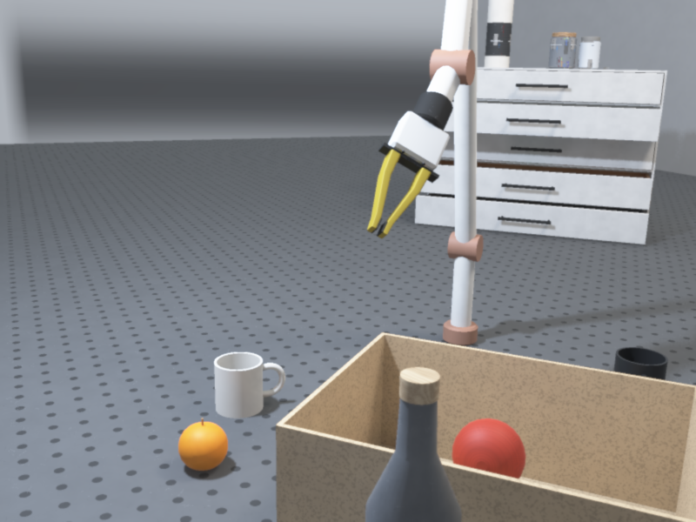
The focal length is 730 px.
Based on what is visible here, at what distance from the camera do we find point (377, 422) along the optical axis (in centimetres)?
101.9

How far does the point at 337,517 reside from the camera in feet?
2.420

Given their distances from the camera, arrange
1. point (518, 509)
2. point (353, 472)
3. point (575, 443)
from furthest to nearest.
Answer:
point (575, 443)
point (353, 472)
point (518, 509)

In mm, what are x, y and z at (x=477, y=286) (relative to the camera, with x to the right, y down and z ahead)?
(324, 64, 1825)

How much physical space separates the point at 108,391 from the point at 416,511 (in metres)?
0.793

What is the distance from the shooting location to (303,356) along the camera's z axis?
1.364 m

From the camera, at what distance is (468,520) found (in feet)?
2.223

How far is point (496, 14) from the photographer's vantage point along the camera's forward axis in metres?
2.572

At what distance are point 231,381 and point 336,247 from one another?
1.121 m

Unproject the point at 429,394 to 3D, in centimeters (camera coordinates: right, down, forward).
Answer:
(6.0, 9.8, 53.7)

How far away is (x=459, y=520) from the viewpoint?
0.563 meters

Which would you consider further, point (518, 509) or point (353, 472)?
point (353, 472)

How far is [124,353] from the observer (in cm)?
135.9

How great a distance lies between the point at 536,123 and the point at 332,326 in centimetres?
117.9

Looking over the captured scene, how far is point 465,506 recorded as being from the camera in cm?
67.6

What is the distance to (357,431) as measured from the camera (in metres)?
0.949

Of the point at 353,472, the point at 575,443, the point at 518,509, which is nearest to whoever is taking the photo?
the point at 518,509

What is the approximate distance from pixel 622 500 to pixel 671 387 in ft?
0.544

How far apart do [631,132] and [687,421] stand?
1.566 meters

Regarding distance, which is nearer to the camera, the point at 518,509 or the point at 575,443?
the point at 518,509

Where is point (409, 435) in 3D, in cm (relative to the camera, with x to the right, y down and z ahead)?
(4.6, 13.1, 54.6)

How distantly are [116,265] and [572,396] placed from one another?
54.31 inches

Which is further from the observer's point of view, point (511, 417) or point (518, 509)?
point (511, 417)
